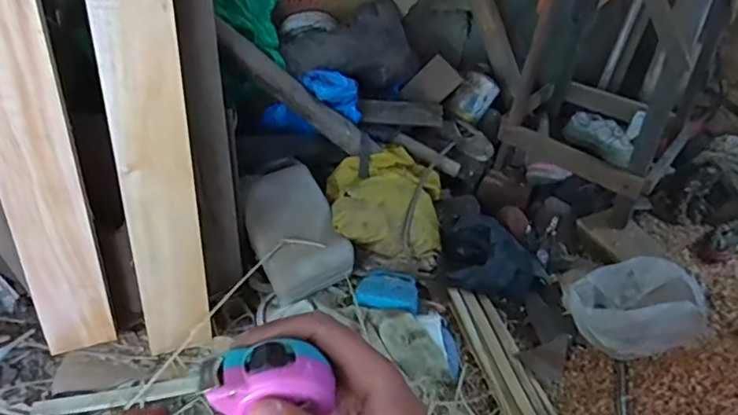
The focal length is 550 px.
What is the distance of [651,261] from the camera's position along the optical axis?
110.6 cm

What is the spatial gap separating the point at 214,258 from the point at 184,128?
316 millimetres

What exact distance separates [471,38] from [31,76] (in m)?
1.17

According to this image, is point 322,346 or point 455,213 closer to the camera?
point 322,346

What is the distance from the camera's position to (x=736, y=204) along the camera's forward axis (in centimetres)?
138.7

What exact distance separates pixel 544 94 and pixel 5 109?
1332 mm

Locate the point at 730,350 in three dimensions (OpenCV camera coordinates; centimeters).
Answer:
(66.7, 26.4, 100.7)

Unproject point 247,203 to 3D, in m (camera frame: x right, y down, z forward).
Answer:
(-0.249, -0.007, 1.118)

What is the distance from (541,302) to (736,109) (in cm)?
84.5

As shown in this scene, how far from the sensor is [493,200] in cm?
142.0

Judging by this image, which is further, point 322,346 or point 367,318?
point 367,318

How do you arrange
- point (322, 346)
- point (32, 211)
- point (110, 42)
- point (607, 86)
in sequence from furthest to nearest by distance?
point (607, 86) > point (32, 211) > point (110, 42) > point (322, 346)

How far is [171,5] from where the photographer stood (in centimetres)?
77.9

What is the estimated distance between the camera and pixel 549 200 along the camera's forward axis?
1.44 metres

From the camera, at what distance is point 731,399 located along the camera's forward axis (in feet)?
3.12

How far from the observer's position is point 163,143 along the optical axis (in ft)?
2.84

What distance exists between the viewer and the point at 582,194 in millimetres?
1430

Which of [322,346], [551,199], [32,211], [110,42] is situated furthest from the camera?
[551,199]

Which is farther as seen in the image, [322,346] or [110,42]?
[110,42]

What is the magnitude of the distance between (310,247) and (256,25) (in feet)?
1.58

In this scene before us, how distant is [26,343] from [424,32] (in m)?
1.24

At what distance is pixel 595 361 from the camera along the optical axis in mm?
1103

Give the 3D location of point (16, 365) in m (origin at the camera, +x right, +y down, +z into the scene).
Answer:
(-0.639, 0.287, 0.988)
